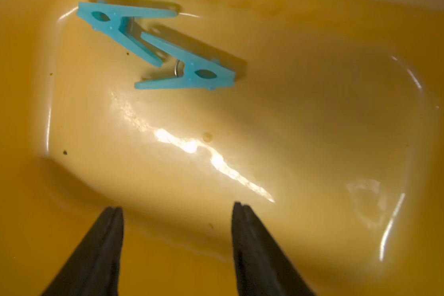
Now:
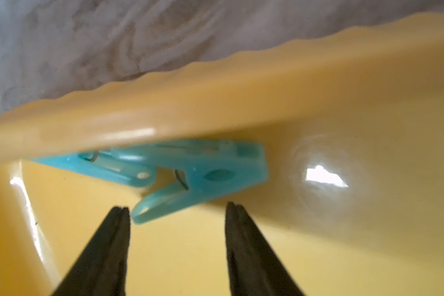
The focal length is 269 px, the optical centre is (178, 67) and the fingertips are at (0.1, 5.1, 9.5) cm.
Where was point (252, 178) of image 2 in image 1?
[225, 83]
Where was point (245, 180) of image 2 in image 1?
[220, 83]
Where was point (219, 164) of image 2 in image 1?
[208, 66]
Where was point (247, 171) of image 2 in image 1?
[224, 78]
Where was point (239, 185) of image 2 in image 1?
[215, 85]
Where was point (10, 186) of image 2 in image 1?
[55, 22]
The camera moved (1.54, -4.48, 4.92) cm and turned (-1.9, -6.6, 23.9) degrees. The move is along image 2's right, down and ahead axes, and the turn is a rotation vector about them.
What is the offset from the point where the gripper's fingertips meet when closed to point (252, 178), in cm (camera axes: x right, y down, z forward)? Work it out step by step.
Match in image 1: (225, 83)
Lens distortion: small
Corrected for the turn = (225, 83) rotated by (1.9, 6.6, -23.9) degrees = (258, 47)
Parallax in y = 47 − 178 = -131 px
Pixels from centre = 47 − 67 = -20 px
Depth = (focal length × move down − pixels from centre × move ahead) / parallax = (269 × (-4.48) − (-20) × 4.92) / (-131) = (-1205.12 − (-98.4)) / (-131) = -1106.72 / (-131) = 8.4 cm
Right of the camera ≈ 2.3 cm
Down from the camera ≈ 3.3 cm
Offset = (right, down, depth) − fingertips = (2.3, 3.3, 8.4) − (0.1, 5.1, 9.5) = (2.2, -1.8, -1.1) cm
Between the fingers? no
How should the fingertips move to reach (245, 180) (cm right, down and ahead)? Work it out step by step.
Match in image 1: (220, 83)
Lens distortion: small
Corrected for the turn = (220, 83) rotated by (1.9, 6.6, -23.9) degrees = (253, 49)
Parallax in y = 49 − 180 = -131 px
Pixels from centre = 49 − 67 = -18 px
Depth = (focal length × move down − pixels from centre × move ahead) / parallax = (269 × (-4.48) − (-18) × 4.92) / (-131) = (-1205.12 − (-88.56)) / (-131) = -1116.56 / (-131) = 8.5 cm
Right of the camera ≈ 2.1 cm
Down from the camera ≈ 3.4 cm
Offset = (right, down, depth) − fingertips = (2.1, 3.4, 8.5) − (0.1, 5.1, 9.5) = (2.0, -1.7, -1.0) cm
Between the fingers? no
